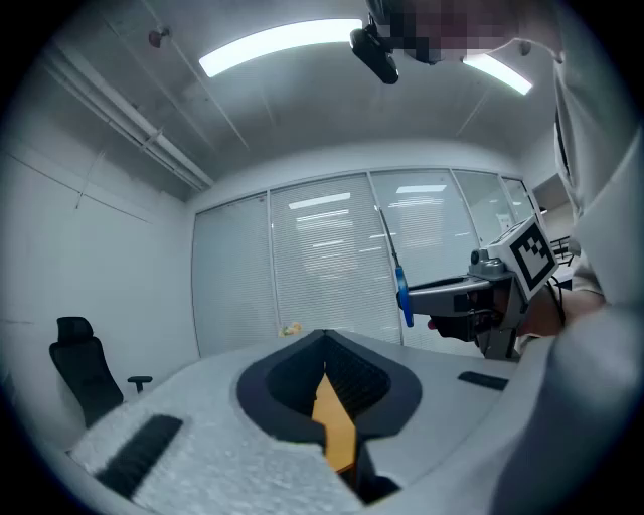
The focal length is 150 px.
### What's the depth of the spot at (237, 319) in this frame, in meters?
1.336

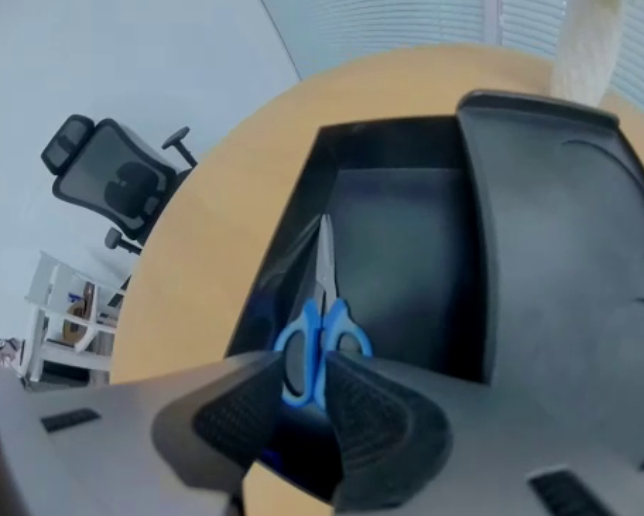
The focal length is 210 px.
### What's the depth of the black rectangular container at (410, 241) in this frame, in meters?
0.155

